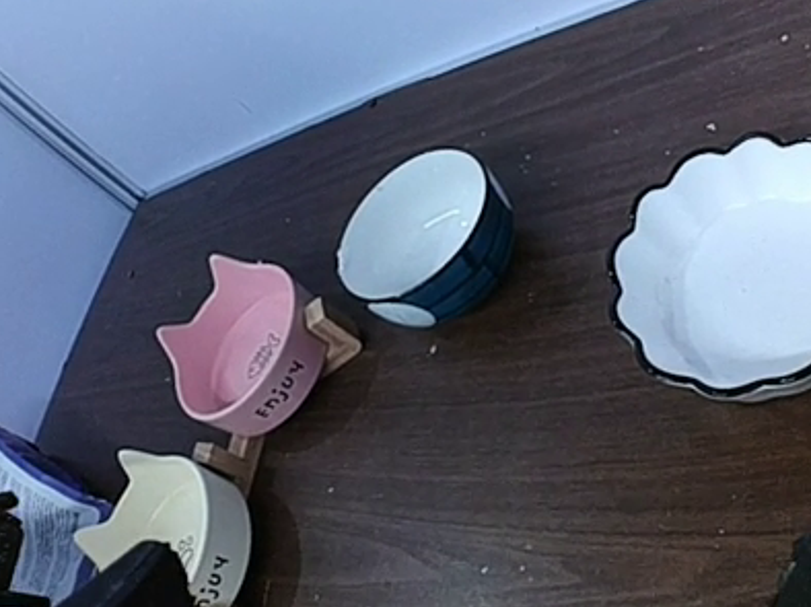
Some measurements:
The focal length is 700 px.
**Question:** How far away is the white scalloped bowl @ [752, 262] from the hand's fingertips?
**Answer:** The distance separating the white scalloped bowl from the fingertips is 11.1 in.

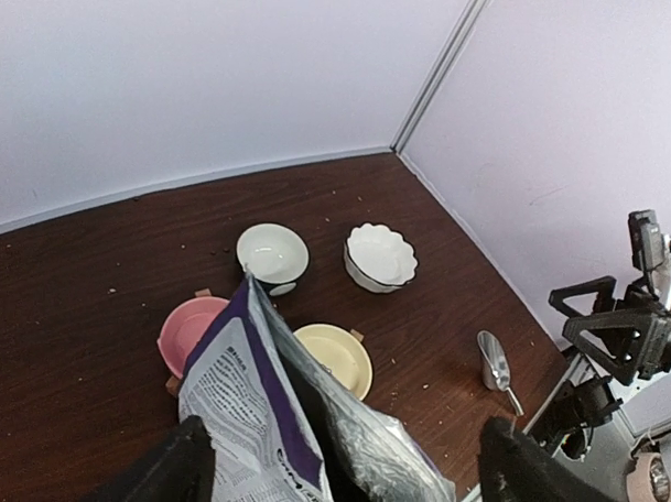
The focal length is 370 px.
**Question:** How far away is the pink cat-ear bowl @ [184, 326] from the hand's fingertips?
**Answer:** The distance separating the pink cat-ear bowl from the fingertips is 16.7 in.

